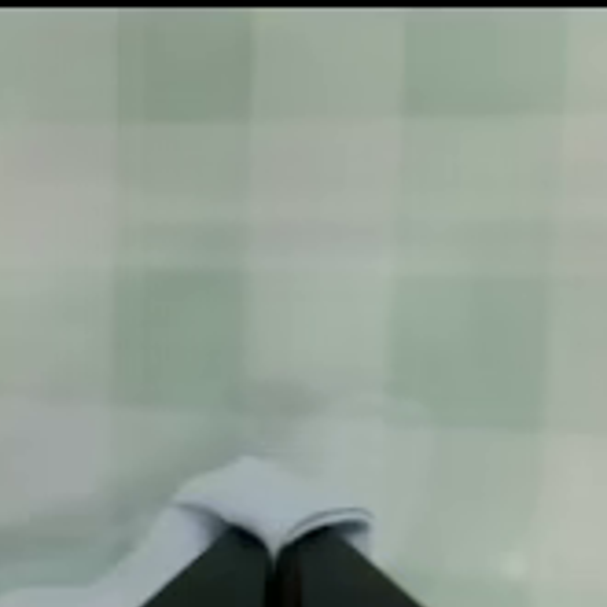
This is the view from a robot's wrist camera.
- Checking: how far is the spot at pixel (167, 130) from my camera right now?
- 22.6 centimeters
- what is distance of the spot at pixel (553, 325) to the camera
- 20.6 centimeters
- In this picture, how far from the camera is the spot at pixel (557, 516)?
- 20.5 centimeters
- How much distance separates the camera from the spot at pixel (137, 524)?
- 22.9 centimeters
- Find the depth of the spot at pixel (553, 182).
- 20.6 centimeters
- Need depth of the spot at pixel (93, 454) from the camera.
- 23.1 centimeters
